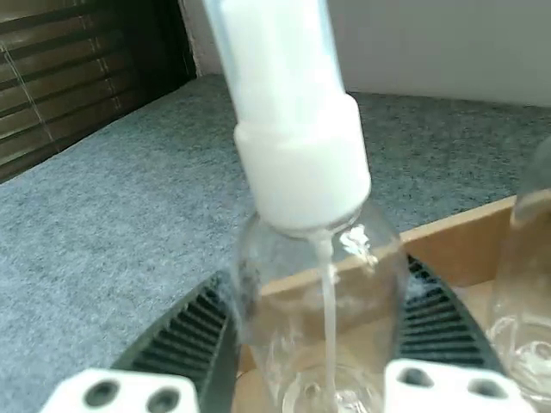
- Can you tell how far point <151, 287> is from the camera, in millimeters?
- 212 millimeters.
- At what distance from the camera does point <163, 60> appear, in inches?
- 18.0 inches.
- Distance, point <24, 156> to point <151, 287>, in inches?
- 10.4 inches.
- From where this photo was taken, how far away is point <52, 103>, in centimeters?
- 39.4 centimeters.
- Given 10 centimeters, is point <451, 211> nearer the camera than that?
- No.
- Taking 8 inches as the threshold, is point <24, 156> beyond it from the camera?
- Yes.
